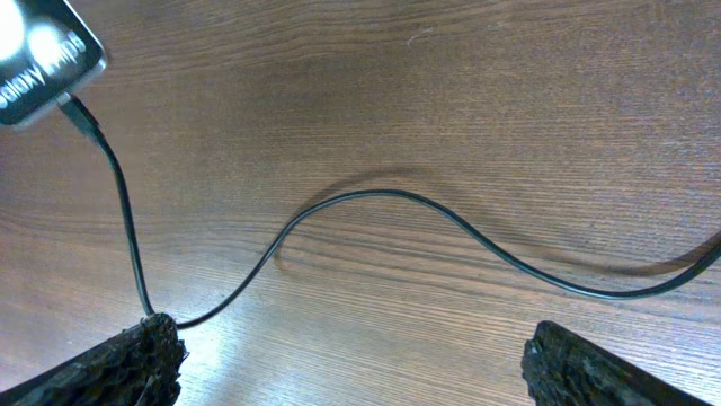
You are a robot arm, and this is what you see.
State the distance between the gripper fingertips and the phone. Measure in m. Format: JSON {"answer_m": 0.201}
